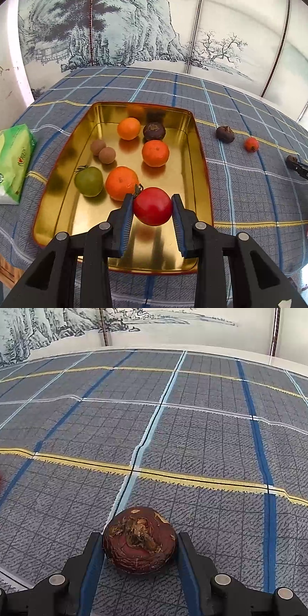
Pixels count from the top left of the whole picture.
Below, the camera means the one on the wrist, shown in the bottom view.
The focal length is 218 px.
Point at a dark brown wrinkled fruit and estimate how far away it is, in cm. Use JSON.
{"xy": [139, 544], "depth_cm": 10.5}
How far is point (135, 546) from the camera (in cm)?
10.6
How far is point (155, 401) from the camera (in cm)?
24.0
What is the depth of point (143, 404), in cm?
23.7
